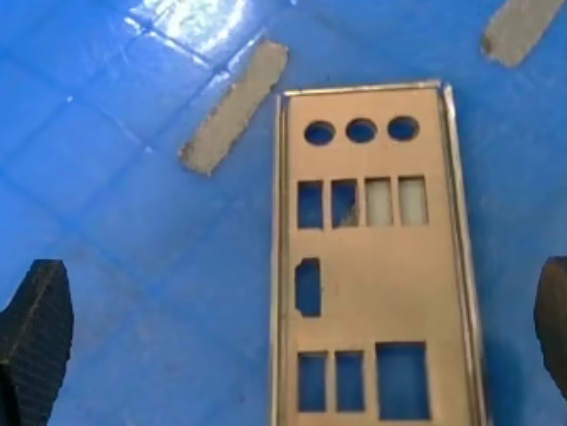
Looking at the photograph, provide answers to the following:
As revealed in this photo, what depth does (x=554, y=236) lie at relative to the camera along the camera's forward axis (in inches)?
6.97

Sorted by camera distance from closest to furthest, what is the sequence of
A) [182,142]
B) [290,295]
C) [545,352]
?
[545,352]
[290,295]
[182,142]

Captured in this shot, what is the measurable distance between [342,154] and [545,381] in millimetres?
73

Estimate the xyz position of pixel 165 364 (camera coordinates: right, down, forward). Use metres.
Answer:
(-0.028, 0.036, 0.170)

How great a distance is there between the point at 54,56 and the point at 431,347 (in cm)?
14.0

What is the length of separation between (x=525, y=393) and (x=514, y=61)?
92mm

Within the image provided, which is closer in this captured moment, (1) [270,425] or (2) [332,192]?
(1) [270,425]

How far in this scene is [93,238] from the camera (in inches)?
7.43

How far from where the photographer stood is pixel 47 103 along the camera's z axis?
0.212 meters

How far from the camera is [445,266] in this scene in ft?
0.568

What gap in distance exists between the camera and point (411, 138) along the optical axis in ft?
0.631

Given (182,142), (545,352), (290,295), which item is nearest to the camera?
(545,352)

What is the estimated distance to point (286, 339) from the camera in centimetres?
16.8

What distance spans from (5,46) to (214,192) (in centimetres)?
8.8

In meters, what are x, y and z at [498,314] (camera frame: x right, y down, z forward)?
(0.049, 0.023, 0.169)

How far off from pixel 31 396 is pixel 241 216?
0.079m

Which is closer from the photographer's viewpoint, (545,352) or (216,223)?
(545,352)

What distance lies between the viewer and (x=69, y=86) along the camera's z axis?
21.4 cm

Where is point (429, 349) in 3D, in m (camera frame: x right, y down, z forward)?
(0.032, 0.030, 0.164)

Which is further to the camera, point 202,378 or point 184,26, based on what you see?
point 184,26

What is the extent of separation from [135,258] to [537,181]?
4.03 inches

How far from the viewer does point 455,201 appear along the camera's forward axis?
0.181m

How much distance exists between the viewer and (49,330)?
13.5cm
